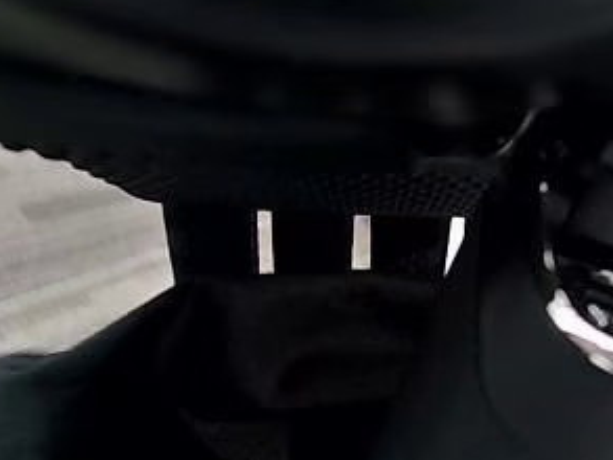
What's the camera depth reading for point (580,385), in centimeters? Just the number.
5.9
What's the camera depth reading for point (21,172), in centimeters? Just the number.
93.2
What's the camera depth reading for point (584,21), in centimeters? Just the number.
5.0
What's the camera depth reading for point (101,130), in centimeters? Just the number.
7.0
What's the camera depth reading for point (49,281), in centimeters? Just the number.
88.2
